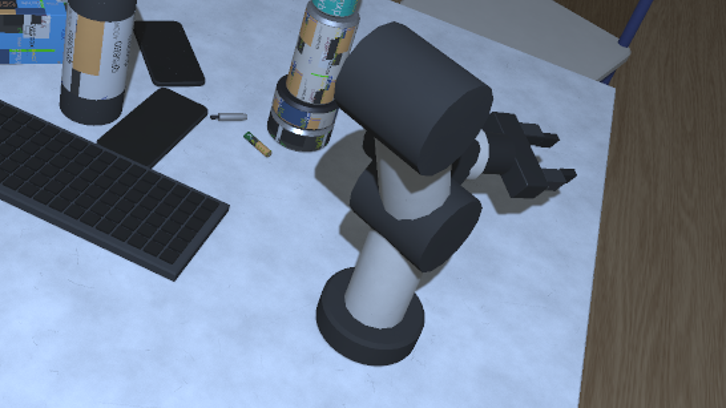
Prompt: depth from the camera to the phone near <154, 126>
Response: 111.7 cm

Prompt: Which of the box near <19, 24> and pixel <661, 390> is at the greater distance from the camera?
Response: pixel <661, 390>

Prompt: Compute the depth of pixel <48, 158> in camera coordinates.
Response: 101.4 cm

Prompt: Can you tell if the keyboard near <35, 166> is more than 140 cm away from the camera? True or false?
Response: false

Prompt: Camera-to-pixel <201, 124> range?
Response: 115.8 cm

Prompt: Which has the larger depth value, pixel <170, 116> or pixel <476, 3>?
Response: pixel <476, 3>

